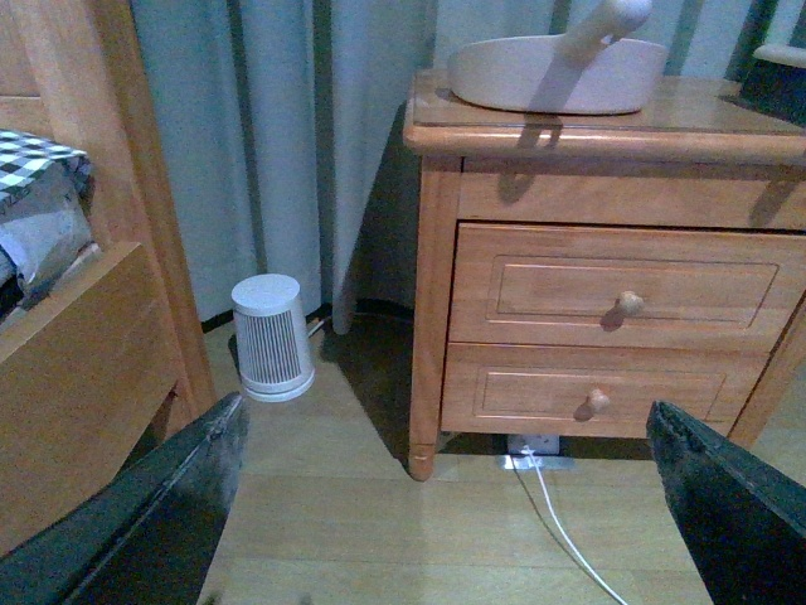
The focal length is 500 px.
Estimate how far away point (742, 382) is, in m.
0.593
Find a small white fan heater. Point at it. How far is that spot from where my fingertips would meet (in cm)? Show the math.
Where the fingertips would meet: at (445, 415), depth ≈ 10.2 cm
Small white fan heater: at (275, 362), depth ≈ 82.7 cm
Forward = object depth − fingertip depth = 82.7 − 10.2 = 72.5 cm
Right of the fingertips ≈ -21.7 cm
Down from the fingertips ≈ 6.6 cm
Total distance = √(forward² + right² + down²) = √(72.5² + (-21.7)² + 6.6²) = 76.0 cm
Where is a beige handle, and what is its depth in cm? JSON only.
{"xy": [631, 303], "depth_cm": 53.1}
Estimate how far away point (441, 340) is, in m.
0.567
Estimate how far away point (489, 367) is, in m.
0.601
